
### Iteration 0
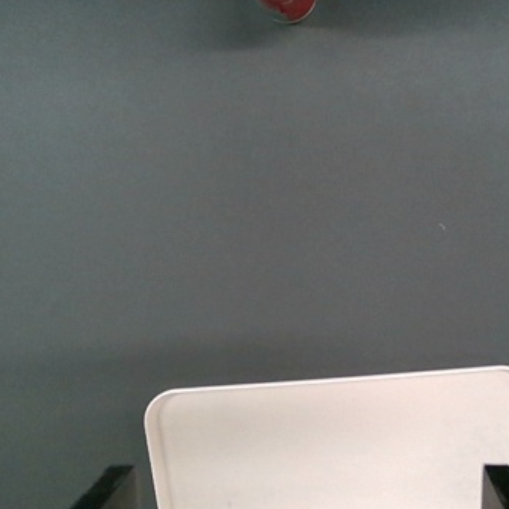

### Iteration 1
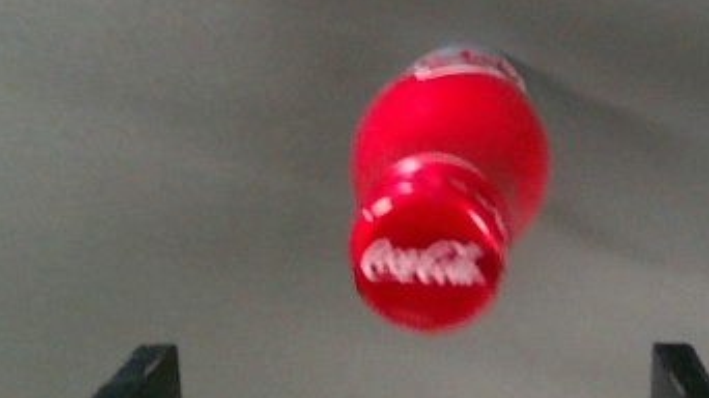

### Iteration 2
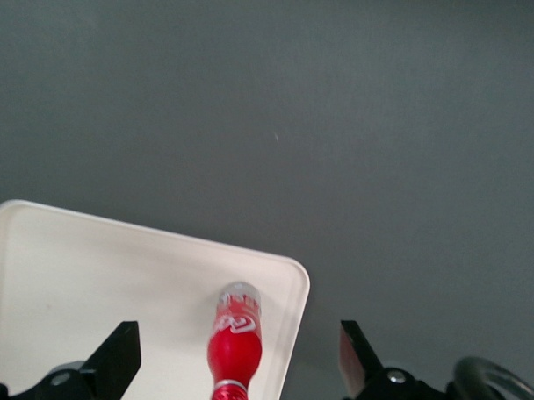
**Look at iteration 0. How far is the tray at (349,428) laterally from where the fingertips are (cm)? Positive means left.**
-1.6

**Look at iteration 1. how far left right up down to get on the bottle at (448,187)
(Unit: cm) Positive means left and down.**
[-0.8, -3.6]

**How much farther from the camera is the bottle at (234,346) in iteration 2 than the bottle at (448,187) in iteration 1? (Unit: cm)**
13.5

